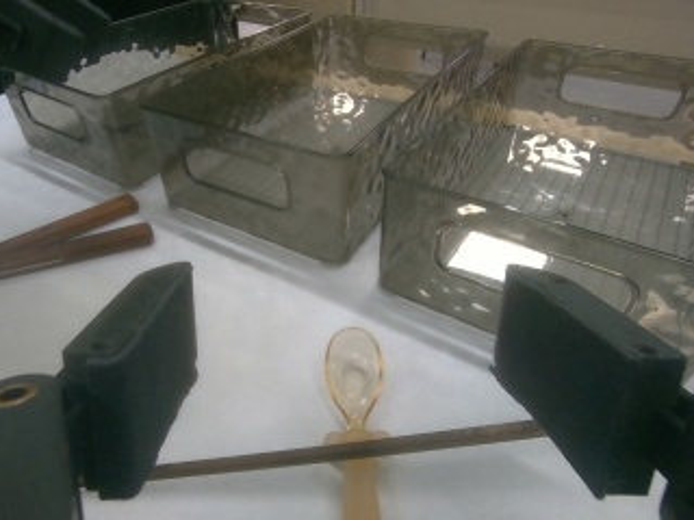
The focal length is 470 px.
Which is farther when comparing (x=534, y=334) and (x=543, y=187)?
(x=543, y=187)

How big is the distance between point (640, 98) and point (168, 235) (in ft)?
1.228

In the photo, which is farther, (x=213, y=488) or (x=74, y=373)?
(x=213, y=488)

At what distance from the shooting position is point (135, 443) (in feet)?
0.213

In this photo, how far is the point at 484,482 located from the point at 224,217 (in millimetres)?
219

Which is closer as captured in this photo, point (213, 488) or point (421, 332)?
point (213, 488)

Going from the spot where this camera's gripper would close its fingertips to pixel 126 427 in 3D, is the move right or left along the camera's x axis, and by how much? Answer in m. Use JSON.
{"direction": "left", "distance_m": 0.029}

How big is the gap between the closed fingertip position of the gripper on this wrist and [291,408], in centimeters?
12.3

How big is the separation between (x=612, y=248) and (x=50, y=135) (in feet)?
1.328

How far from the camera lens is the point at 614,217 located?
0.341 m

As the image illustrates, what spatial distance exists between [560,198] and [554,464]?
0.215 m

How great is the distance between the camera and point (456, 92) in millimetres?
385

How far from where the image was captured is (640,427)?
2.83 inches

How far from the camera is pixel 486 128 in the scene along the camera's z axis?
0.380m

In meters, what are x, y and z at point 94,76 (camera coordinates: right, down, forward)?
(-0.252, -0.183, 0.446)

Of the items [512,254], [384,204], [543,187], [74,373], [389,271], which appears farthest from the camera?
[543,187]

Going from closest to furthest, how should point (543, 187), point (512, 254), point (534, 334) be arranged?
point (534, 334) < point (512, 254) < point (543, 187)

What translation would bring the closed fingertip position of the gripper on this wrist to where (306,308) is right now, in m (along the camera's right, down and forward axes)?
(-0.021, 0.019, 0.154)

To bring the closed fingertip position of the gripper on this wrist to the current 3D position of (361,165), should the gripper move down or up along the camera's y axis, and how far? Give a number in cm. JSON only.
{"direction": "up", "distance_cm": 6.0}

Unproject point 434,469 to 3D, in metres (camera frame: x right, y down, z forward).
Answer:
(0.036, 0.087, 0.198)

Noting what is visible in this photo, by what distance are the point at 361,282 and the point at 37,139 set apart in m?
0.322

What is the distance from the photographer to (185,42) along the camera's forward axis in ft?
1.733

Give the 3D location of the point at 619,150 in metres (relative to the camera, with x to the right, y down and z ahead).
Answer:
(0.225, -0.091, 0.414)

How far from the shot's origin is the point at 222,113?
370 mm

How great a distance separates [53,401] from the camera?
5.7cm

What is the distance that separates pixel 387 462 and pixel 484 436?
4.2 centimetres

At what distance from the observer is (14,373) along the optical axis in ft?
0.730
